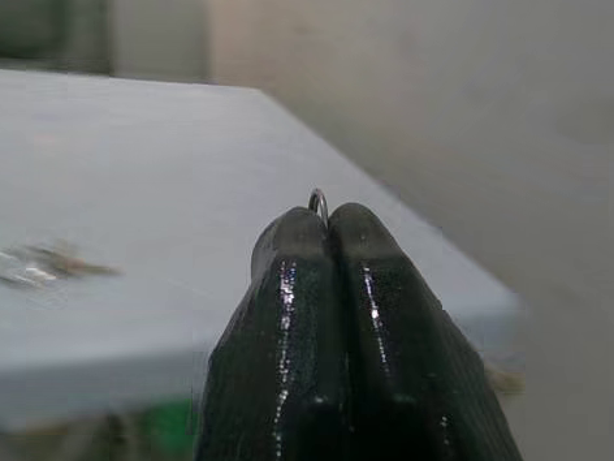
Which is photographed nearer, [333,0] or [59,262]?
[59,262]

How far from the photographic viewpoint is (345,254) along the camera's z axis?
0.078m

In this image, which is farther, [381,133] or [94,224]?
[381,133]

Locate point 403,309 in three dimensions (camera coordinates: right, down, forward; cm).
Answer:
(1.2, 1.0, 6.8)

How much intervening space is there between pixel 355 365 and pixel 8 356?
27.5cm

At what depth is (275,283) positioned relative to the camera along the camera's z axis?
2.75 inches

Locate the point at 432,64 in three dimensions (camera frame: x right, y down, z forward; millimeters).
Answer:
(189, -251, 797)

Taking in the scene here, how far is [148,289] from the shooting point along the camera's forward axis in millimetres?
346

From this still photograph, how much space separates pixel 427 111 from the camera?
80.8 cm

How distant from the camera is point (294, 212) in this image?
9.7cm

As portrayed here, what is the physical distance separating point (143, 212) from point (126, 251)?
0.069 m

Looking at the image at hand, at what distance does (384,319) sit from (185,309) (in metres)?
0.283

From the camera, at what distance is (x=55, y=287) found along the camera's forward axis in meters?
0.335

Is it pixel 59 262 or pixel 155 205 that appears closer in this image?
pixel 59 262

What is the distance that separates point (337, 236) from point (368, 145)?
81.6 cm

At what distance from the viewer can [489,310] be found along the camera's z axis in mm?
379

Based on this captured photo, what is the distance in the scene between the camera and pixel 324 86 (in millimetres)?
995
